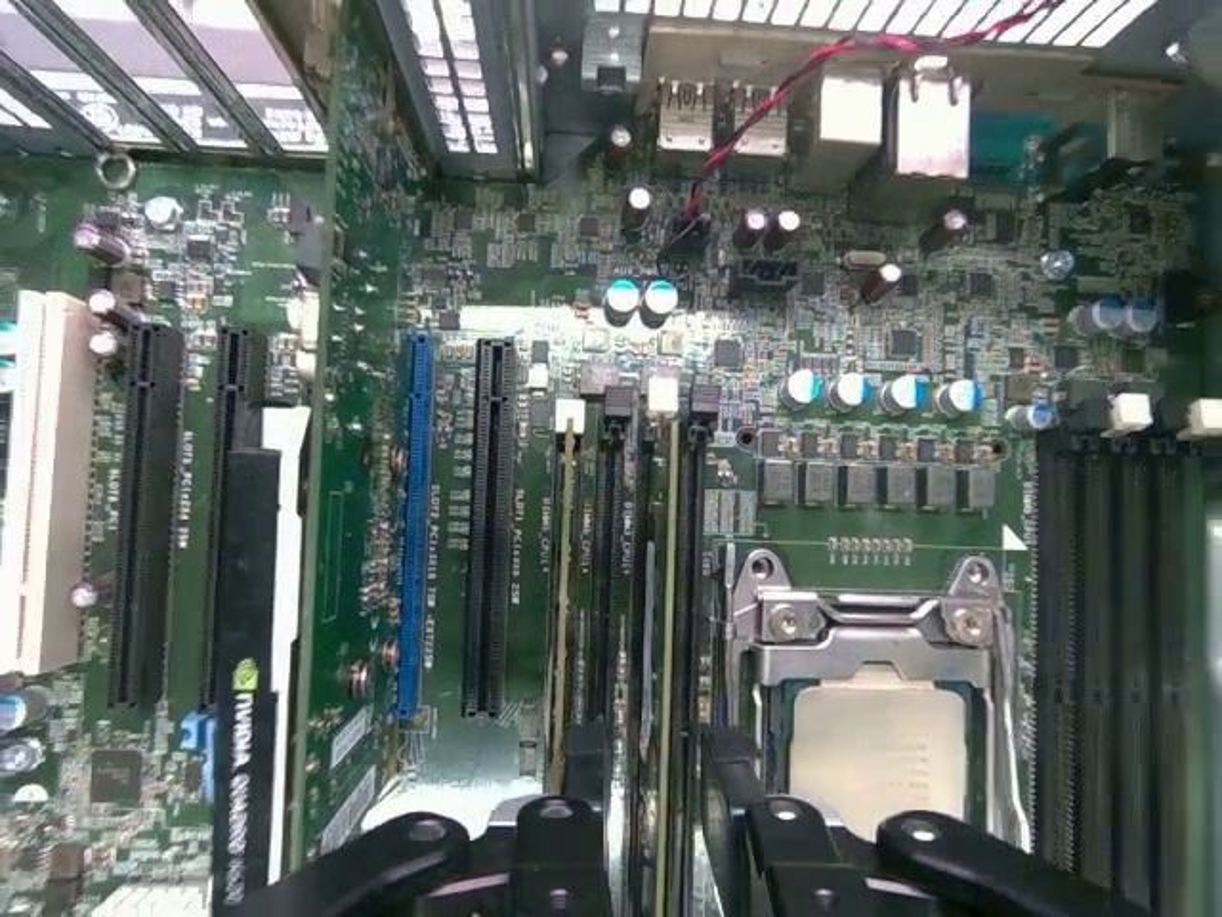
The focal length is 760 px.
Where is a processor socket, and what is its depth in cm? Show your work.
Pixel: (877, 738)
Edges: (717, 686), (1017, 701)
Size in pixels = √((1017 − 717)² + (701 − 686)²) = 300 px
Actual size ≈ 7.8 cm
Depth = focal length × actual size ÷ size in pixels = 760 × 7.8 ÷ 300 = 19.8 cm
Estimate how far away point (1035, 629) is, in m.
0.194
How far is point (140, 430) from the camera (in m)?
0.178
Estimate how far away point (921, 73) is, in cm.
16.7
